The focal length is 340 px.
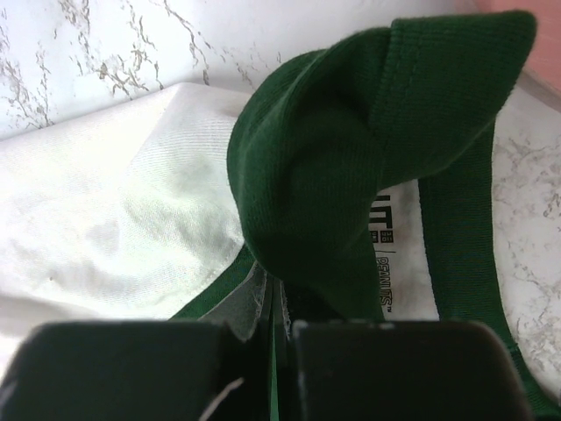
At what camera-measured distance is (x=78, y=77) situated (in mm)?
158

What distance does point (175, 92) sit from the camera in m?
0.143

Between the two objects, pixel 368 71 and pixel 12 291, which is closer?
pixel 368 71

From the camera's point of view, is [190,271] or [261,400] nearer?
[261,400]

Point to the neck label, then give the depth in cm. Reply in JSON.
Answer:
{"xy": [390, 238], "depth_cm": 13.8}

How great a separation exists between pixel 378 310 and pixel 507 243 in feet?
0.178

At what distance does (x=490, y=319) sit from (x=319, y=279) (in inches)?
3.07

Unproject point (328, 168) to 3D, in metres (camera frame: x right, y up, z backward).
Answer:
(0.012, 0.011, -0.086)

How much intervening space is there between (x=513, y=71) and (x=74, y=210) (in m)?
0.194

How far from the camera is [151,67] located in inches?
5.77

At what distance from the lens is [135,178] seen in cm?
14.7

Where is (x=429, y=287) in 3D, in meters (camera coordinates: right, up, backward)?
(0.061, -0.031, -0.138)

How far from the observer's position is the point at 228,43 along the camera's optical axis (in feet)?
0.442

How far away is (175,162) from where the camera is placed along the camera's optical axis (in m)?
0.136

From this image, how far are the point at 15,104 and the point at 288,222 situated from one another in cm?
16.9

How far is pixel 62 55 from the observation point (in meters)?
0.157

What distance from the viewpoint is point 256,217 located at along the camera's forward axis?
0.297 feet

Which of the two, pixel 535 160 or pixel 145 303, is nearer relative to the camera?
pixel 535 160
